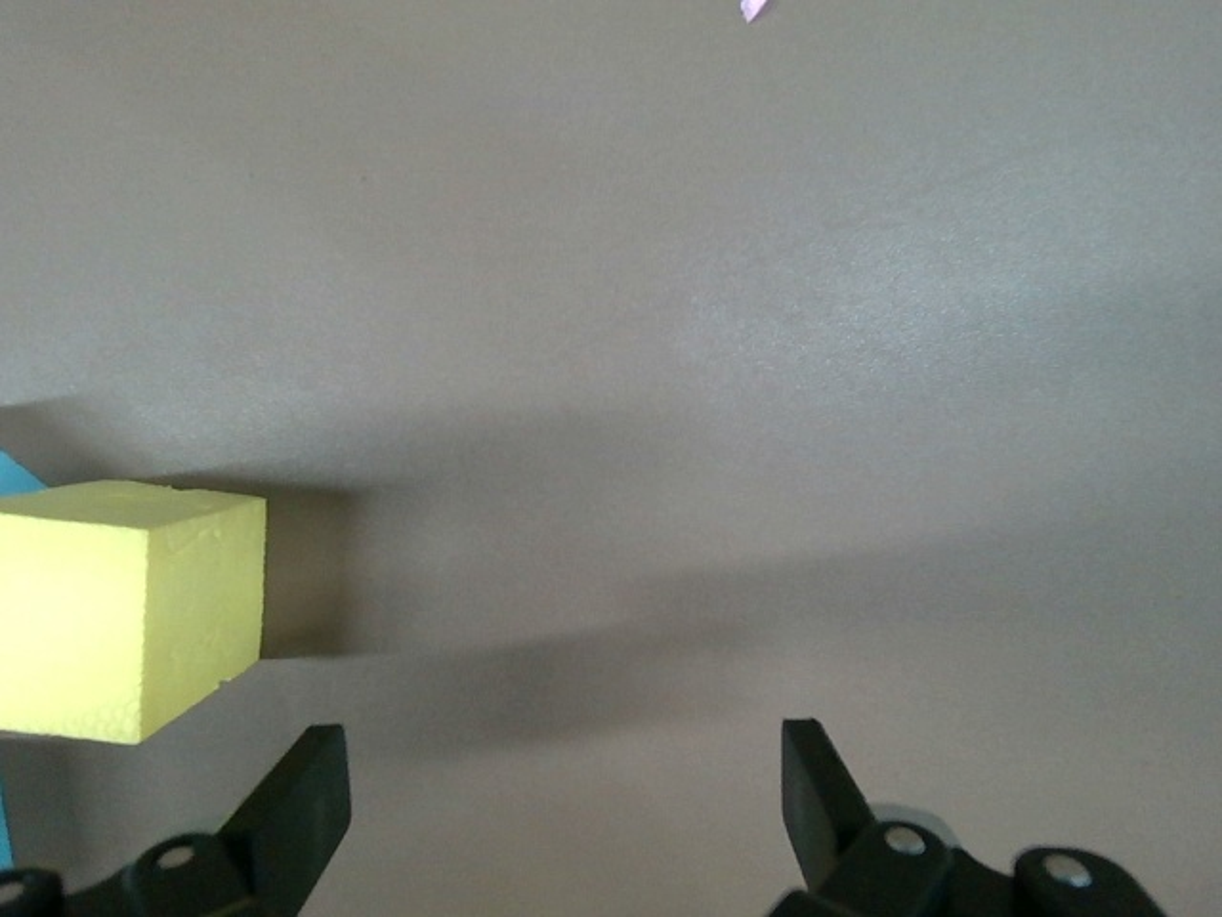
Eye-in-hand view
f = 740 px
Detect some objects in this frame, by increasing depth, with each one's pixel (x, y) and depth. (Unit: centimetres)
yellow foam block: [125, 604], 19.5 cm
blue foam block: [14, 478], 25.2 cm

